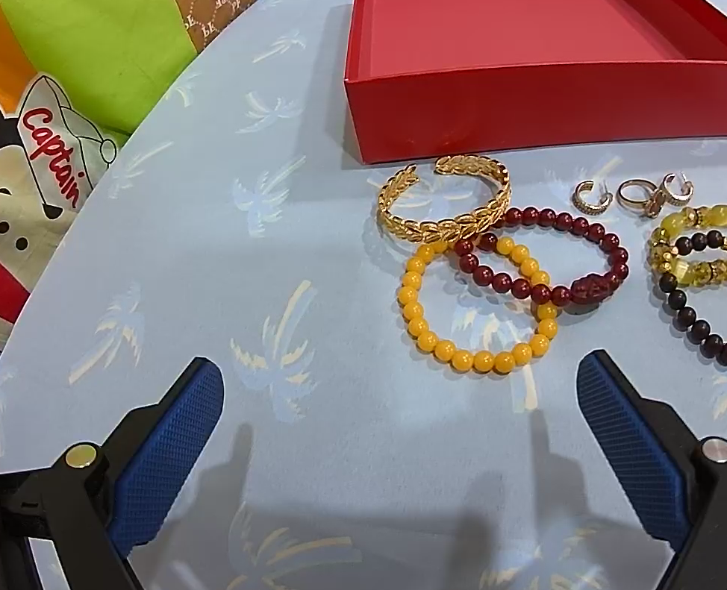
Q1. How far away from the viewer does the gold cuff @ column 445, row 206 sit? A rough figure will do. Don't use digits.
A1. twenty centimetres

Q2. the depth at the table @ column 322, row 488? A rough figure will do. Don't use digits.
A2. fifteen centimetres

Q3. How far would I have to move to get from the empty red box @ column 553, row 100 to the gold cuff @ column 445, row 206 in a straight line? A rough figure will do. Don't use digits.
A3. seven centimetres

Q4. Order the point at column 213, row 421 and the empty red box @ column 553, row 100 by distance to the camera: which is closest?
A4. the point at column 213, row 421

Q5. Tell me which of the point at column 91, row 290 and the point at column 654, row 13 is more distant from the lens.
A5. the point at column 654, row 13

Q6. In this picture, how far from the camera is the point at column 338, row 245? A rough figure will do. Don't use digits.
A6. twenty centimetres

